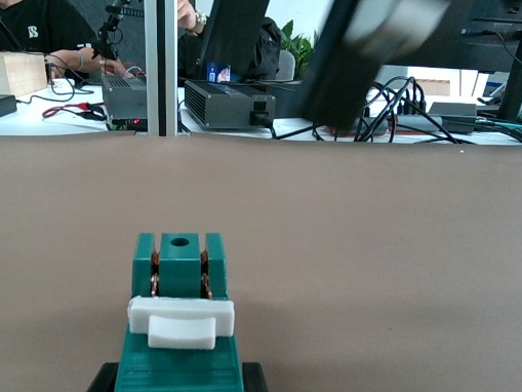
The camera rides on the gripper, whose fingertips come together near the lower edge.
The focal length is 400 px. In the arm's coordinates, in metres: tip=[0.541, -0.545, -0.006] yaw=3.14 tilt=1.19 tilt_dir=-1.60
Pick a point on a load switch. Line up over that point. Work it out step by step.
Load switch: at (177, 383)
Spot straight below the gripper: (183, 383)
Error right in the picture ~ -0.001 m
Error up in the picture ~ -0.025 m
Picture right, in the arm's axes = (cos(yaw), sin(yaw)) = (cos(3.14), sin(3.14)) = (-1.000, 0.002)
Picture up, in the arm's axes = (-sin(yaw), cos(yaw)) = (-0.002, -1.000)
Move = error right * picture right + error up * picture up = -0.001 * (-1.000, 0.002) + (-0.025) * (-0.002, -1.000) = (0.001, 0.025) m
New position = tip + move = (0.541, -0.545) + (0.001, 0.025) = (0.542, -0.520) m
Length of the move = sqrt(0.001**2 + 0.025**2) = 0.025 m
Lined up before moving (within 0.02 m)? 0.025 >= 0.02, so no
